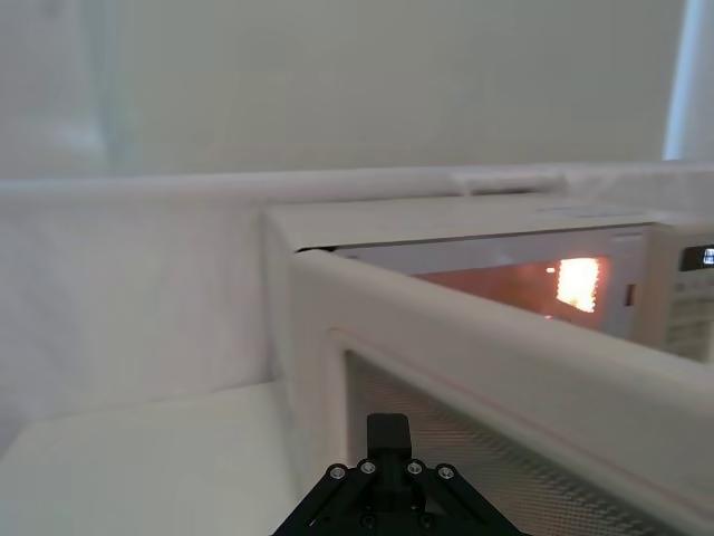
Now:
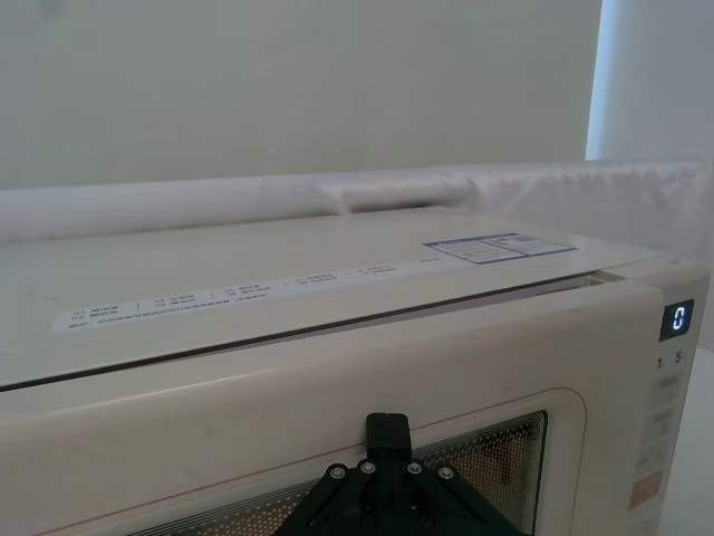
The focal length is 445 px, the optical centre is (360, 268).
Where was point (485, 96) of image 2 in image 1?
[575, 108]
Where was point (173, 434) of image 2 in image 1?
[444, 265]
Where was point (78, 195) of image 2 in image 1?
[303, 177]
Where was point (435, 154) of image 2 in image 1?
[531, 155]
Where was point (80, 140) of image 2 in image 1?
[295, 141]
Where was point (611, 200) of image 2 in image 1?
[684, 194]
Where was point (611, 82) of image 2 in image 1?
[692, 92]
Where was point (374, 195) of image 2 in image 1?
[489, 183]
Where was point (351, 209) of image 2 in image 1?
[472, 192]
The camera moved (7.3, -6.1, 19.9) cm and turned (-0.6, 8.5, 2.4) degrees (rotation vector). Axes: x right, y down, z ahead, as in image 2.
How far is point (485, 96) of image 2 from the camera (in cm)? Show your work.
Same point in image 1: (575, 108)
Lens distortion: small
Corrected for the turn = (575, 108) rotated by (0.6, -8.5, -2.4) degrees = (493, 105)
Disparity in y = 105 - 96 = 9 px, too small to triangulate
Depth: about 66.9 cm
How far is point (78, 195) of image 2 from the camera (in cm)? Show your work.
Same point in image 1: (303, 177)
Lens distortion: small
Corrected for the turn = (303, 177) rotated by (0.6, -8.5, -2.4) degrees = (230, 173)
Disparity in x = 230 - 78 = 152 px
Pixels from centre = 230 - 360 = -130 px
Depth = (focal length * move right - pixels from centre * move ahead) / disparity = (445 * 7.3 - (-130) * 19.9) / 152 = (3248.5 - (-2587)) / 152 = 5835.5 / 152 = 38.4 cm
